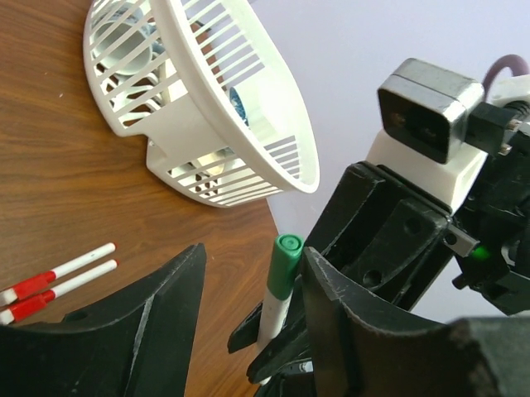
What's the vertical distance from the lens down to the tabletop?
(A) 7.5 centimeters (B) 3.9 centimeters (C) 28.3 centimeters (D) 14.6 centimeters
(C)

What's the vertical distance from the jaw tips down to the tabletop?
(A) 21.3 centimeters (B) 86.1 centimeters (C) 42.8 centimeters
(A)

